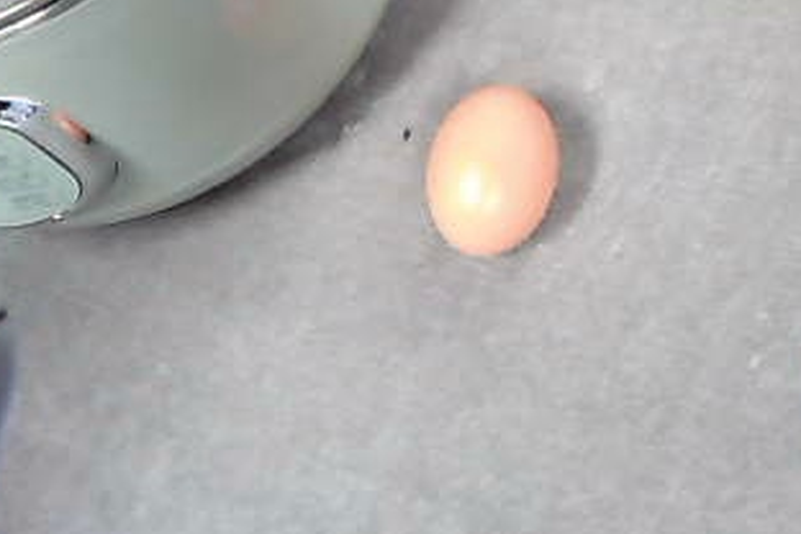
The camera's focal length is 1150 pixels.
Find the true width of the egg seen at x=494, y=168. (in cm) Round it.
Around 4 cm, I'd say.
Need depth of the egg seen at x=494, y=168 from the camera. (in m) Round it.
It's about 0.37 m away.
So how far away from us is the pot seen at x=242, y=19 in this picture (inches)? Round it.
Around 14 in.
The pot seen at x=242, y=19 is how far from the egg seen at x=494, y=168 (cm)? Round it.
approx 9 cm
